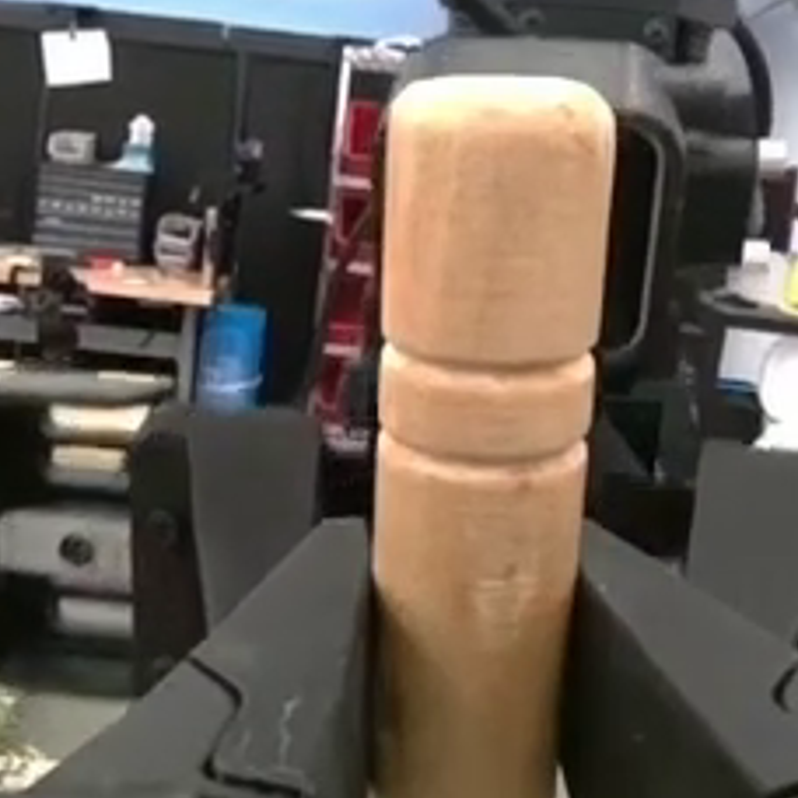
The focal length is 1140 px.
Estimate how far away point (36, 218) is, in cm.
480.1
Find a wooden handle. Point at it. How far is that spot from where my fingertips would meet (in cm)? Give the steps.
Where the fingertips would meet: pixel (464, 582), depth ≈ 11.0 cm
Wooden handle: pixel (502, 141), depth ≈ 7.8 cm
Ahead = object depth − fingertip depth = 7.8 − 11.0 = -3.2 cm
Right of the fingertips ≈ 0.0 cm
Down from the fingertips ≈ -3.6 cm
Total distance = √(ahead² + right² + down²) = √((-3.2)² + 0.0² + (-3.6)²) = 4.8 cm
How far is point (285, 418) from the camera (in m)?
0.172
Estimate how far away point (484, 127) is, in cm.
7.8
